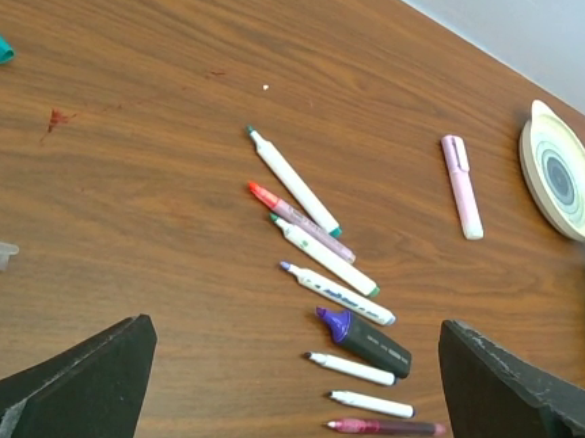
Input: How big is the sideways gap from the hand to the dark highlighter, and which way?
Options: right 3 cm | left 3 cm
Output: right 3 cm
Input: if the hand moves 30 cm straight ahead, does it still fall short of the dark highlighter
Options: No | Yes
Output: No
